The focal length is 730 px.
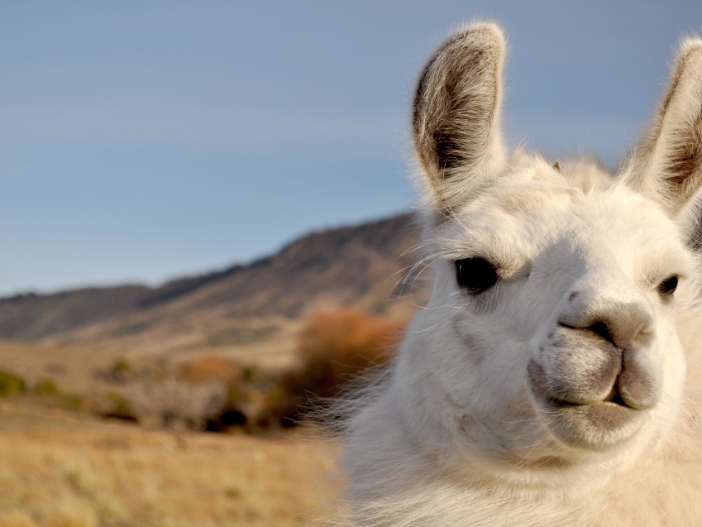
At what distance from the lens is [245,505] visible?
13.9 m

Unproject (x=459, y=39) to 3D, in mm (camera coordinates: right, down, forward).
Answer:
(395, -817, 2661)

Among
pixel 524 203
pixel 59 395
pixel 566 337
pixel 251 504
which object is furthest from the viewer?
pixel 59 395

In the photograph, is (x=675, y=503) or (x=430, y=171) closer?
(x=675, y=503)

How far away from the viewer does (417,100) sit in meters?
2.79

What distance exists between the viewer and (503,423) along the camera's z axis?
2.45 m

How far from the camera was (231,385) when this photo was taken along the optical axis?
45946mm

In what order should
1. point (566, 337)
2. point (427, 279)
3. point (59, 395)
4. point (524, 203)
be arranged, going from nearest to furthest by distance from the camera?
point (566, 337) → point (524, 203) → point (427, 279) → point (59, 395)

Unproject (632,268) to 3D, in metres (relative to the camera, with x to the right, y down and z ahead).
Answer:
(0.94, 0.02, 2.44)

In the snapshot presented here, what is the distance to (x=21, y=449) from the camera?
854 inches

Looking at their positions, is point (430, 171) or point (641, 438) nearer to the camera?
point (641, 438)

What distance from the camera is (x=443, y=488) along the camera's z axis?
2.64m

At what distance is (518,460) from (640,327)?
634 millimetres

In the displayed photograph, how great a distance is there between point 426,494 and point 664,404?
35.1 inches

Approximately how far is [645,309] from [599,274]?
175 millimetres

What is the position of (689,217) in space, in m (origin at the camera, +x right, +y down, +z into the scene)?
(1.39, -0.19, 3.01)

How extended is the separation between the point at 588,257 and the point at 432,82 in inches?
35.0

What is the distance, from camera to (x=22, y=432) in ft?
99.4

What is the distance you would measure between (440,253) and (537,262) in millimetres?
428

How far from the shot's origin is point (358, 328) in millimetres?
51630

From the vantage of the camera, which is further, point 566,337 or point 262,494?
point 262,494

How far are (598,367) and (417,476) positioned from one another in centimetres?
93

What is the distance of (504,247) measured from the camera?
2533 millimetres
